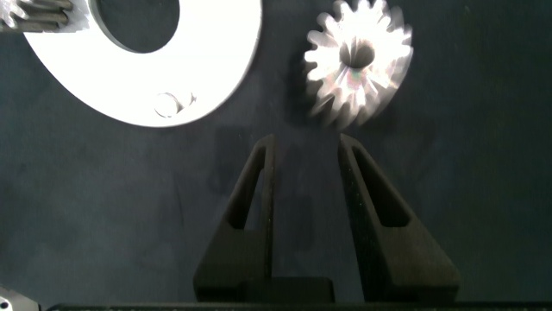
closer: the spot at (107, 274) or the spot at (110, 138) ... the spot at (110, 138)
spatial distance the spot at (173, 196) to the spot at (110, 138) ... 5.8 cm
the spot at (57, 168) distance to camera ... 20.2 cm
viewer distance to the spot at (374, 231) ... 7.6 cm
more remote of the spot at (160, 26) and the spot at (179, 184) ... the spot at (179, 184)
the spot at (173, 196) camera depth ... 20.5 cm
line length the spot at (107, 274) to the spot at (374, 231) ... 25.1 cm
